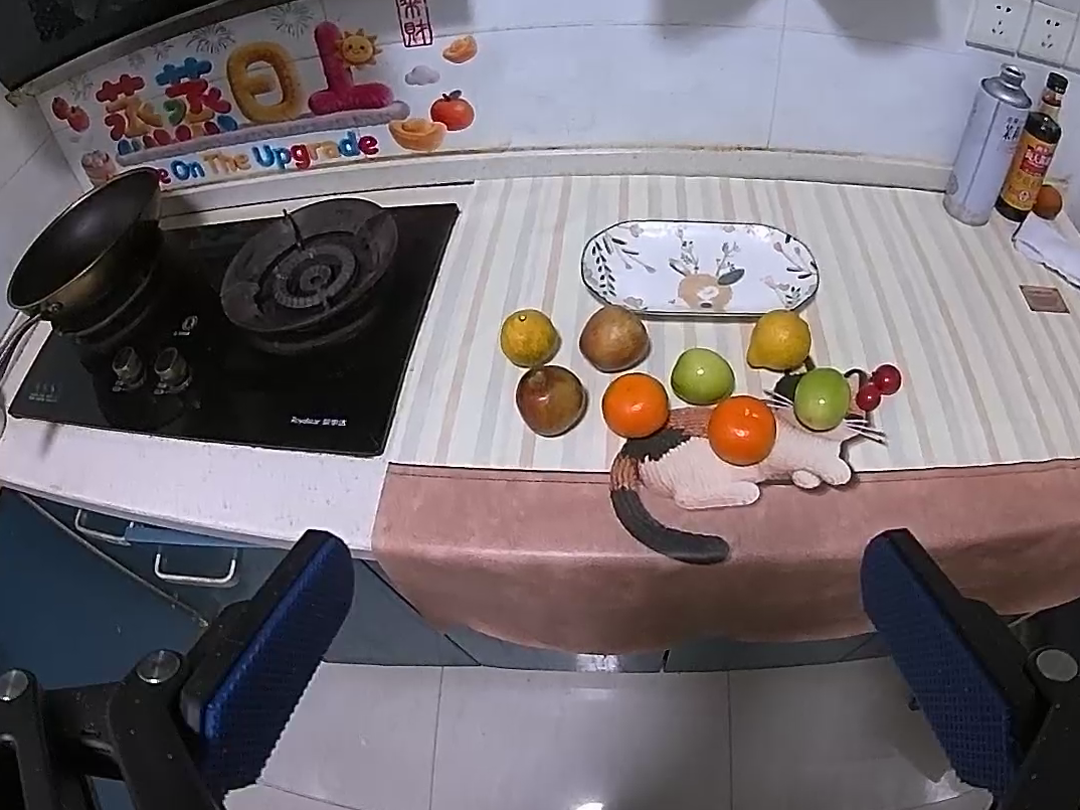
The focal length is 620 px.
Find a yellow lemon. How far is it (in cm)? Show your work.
Pixel: (777, 347)
Endpoints: (775, 370), (785, 310)
Size in pixels = √((785 - 775)² + (370 - 310)²) = 61 px
True size ≈ 6.2 cm
Distance = focal length · true size / size in pixels = 620 · 6.2 / 61 = 63.0 cm
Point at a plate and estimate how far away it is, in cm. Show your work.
Pixel: (654, 266)
Endpoints: (581, 267), (817, 271)
Size in pixels = √((817 - 581)² + (271 - 267)²) = 236 px
True size ≈ 28.0 cm
Distance = focal length · true size / size in pixels = 620 · 28.0 / 236 = 73.6 cm
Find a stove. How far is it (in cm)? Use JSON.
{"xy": [275, 334], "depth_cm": 67.6}
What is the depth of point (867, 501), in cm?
53.2
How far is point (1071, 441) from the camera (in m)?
0.552
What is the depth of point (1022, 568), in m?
0.539
